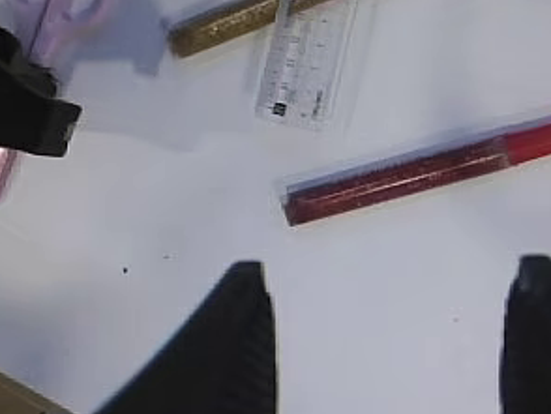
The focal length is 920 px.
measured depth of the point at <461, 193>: 0.380 m.
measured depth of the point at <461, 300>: 0.384 m.
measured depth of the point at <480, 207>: 0.378 m.
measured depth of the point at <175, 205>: 0.420 m.
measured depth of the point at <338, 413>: 0.405 m.
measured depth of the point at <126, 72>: 0.421 m.
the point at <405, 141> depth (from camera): 0.385 m.
